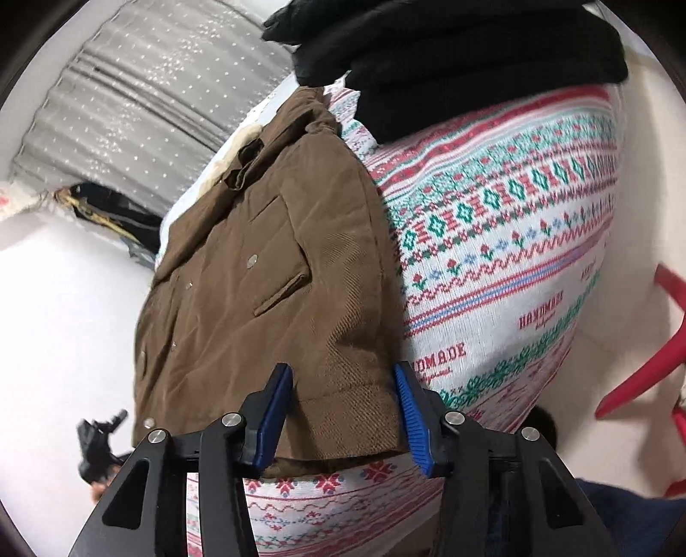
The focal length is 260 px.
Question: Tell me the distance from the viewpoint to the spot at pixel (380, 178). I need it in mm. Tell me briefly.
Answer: Looking through the camera, the spot at pixel (380, 178) is about 192 mm away.

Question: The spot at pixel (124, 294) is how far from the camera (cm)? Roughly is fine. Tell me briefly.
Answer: The spot at pixel (124, 294) appears at a camera distance of 144 cm.

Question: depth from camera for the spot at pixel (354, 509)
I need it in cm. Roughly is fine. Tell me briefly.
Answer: The z-distance from the camera to the spot at pixel (354, 509) is 11 cm.

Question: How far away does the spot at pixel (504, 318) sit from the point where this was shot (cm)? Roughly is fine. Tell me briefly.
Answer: Looking through the camera, the spot at pixel (504, 318) is about 11 cm away.

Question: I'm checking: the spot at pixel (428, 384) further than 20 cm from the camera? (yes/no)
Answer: No

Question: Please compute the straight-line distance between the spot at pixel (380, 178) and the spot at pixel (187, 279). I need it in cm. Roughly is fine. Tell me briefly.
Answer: Between the spot at pixel (380, 178) and the spot at pixel (187, 279), the distance is 31 cm.

